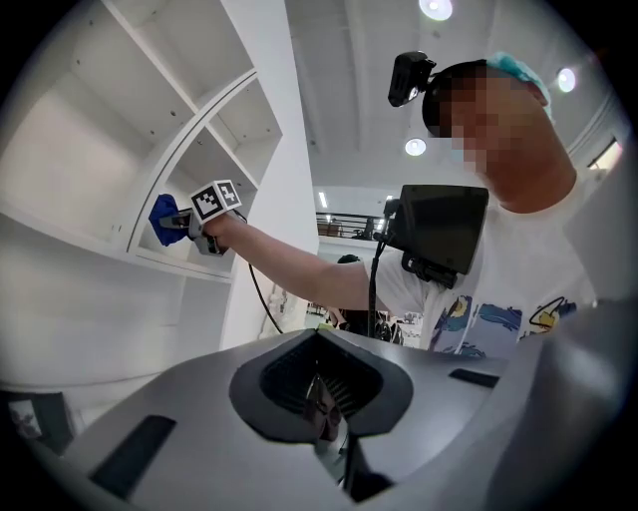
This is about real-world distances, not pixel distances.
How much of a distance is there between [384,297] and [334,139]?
512.5 centimetres

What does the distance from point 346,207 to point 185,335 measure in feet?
18.46

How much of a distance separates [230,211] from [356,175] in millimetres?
5123

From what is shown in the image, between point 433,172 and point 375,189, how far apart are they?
193.2cm

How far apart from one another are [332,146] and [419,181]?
115.27 inches

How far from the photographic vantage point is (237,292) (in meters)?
0.73

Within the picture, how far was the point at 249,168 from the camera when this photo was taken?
50.5cm

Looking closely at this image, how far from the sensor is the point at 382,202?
4.81 m

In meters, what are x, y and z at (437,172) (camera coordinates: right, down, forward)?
(3.639, -2.541, 3.486)

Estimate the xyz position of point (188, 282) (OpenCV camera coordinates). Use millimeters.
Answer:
(-458, 97, 437)

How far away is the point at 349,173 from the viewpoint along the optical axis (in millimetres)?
4532

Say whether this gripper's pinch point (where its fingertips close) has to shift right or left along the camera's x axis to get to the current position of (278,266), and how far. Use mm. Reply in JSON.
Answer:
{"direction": "left", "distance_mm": 95}

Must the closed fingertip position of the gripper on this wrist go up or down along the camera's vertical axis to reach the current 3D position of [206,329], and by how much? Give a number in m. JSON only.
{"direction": "down", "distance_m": 0.181}

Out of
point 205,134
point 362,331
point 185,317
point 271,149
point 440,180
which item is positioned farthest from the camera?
point 440,180

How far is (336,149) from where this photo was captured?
4098 millimetres

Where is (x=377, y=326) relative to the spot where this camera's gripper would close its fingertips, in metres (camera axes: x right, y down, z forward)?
(0.398, 0.427, 0.809)

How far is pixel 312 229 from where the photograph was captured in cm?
201.4

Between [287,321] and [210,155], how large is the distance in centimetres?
141.4

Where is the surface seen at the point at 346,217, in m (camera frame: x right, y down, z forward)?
(1.032, -1.368, 5.139)

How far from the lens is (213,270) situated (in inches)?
13.42

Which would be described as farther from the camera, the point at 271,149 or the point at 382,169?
the point at 382,169

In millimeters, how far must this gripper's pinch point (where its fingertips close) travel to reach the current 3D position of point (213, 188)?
308

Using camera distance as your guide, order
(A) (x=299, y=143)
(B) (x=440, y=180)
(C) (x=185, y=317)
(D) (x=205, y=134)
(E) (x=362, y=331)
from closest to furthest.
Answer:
(D) (x=205, y=134) < (C) (x=185, y=317) < (E) (x=362, y=331) < (A) (x=299, y=143) < (B) (x=440, y=180)

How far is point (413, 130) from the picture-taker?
294.8cm

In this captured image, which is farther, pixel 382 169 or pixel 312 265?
pixel 382 169

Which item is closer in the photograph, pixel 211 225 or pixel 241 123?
pixel 211 225

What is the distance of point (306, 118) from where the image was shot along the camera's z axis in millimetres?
3515
